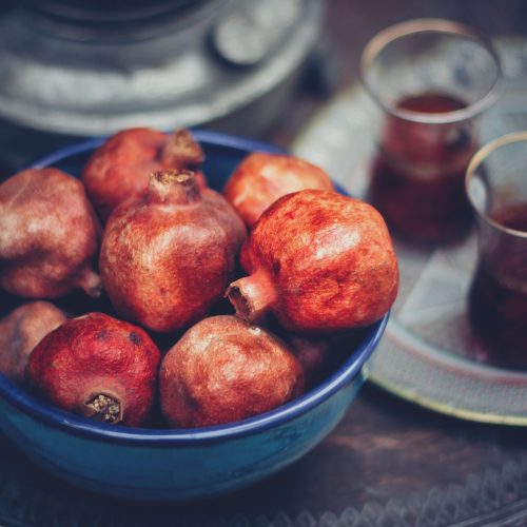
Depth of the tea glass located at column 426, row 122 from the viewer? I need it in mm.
Looks like 453 mm.

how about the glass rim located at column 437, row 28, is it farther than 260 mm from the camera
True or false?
True

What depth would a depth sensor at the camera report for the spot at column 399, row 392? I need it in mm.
I'd estimate 403 mm.

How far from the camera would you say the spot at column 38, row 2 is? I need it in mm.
Close to 470 mm.

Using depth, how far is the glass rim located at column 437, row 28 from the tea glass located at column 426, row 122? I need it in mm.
Looks like 73 mm.

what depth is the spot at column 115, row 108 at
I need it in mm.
I'd say 473 mm.

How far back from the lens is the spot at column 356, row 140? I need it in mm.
It's about 496 mm away.

